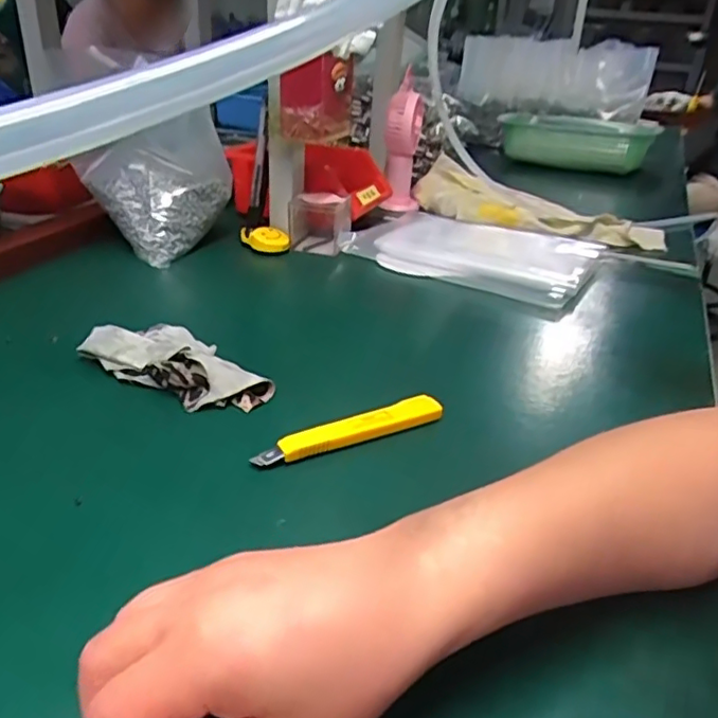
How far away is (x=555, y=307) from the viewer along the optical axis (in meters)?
0.60

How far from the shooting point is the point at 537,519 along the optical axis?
0.26m

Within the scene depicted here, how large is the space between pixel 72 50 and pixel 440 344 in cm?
164.2

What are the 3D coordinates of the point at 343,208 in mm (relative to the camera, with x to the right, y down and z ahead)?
(-17, -163, 688)

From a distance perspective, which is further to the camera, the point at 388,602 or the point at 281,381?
the point at 281,381

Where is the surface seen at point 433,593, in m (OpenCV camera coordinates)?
(0.026, 0.082, 0.221)

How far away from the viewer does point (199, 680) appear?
195 millimetres

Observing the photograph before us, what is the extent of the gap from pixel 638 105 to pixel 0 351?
4.103 feet

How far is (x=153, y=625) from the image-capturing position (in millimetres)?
213

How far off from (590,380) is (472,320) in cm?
12.4

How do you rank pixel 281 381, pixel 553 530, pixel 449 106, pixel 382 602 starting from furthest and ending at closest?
pixel 449 106
pixel 281 381
pixel 553 530
pixel 382 602

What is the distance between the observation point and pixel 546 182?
1.16 meters

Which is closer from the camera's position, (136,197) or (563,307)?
(563,307)

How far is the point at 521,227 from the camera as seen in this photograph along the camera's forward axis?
74.8 cm

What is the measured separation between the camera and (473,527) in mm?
242

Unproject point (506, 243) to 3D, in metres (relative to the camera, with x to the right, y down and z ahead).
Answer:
(0.164, -0.129, 0.707)

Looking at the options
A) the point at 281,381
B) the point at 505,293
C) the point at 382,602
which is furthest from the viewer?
the point at 505,293

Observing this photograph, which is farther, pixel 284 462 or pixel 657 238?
pixel 657 238

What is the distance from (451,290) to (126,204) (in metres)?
0.35

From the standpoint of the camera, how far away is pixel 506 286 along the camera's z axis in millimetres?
625

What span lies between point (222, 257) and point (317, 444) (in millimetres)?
359

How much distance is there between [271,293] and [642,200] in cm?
77.5

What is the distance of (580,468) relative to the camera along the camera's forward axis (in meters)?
0.29
